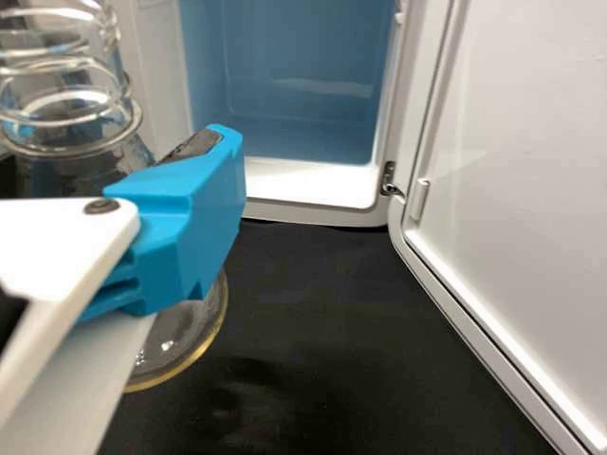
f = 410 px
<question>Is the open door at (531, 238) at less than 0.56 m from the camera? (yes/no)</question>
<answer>Yes</answer>
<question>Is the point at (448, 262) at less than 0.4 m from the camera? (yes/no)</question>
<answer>Yes</answer>
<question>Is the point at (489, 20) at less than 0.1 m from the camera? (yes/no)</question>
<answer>No</answer>
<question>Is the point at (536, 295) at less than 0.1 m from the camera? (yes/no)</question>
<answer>No</answer>
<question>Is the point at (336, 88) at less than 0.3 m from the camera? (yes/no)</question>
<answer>No</answer>
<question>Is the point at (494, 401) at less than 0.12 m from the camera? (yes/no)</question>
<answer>No</answer>
